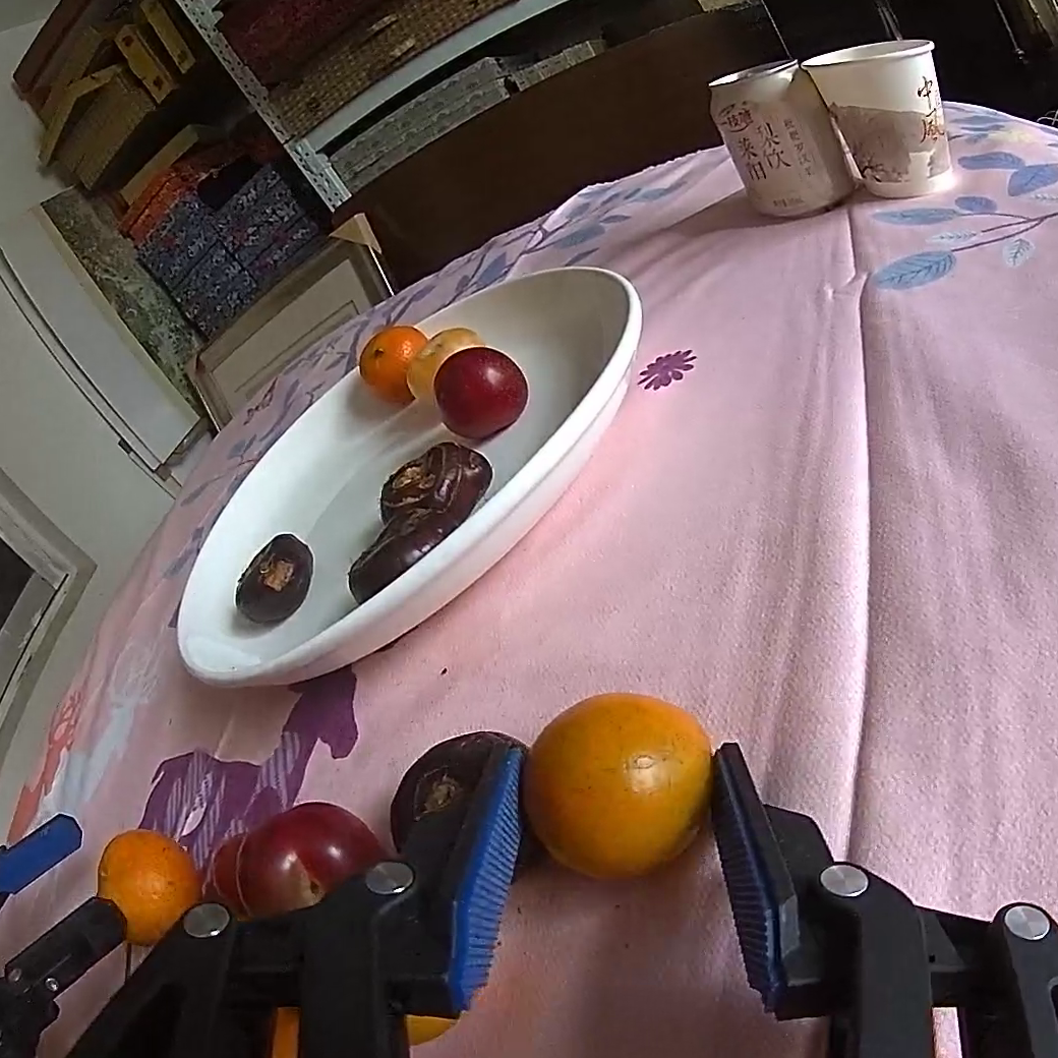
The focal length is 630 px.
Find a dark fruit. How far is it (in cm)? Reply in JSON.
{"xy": [273, 587], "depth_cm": 23.2}
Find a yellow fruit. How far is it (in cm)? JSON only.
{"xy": [618, 775], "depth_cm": 10.6}
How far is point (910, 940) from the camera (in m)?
0.061
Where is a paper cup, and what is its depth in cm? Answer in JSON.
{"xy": [883, 96], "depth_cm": 21.0}
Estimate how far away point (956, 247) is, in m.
0.204
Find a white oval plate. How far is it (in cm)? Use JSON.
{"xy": [567, 326], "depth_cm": 27.8}
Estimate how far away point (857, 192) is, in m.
0.285
